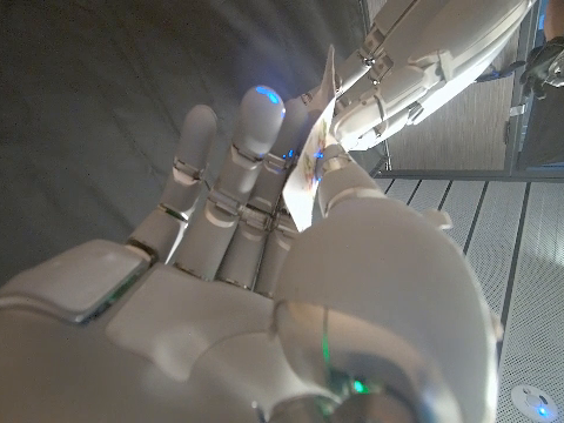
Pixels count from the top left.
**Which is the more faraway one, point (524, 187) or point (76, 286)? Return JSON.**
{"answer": "point (524, 187)"}

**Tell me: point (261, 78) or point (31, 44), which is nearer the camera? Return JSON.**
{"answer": "point (31, 44)"}

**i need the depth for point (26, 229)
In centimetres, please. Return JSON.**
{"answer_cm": 33.8}

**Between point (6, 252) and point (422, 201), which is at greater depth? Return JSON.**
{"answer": "point (422, 201)"}

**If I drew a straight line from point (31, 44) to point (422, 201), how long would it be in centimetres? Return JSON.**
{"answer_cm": 253.7}

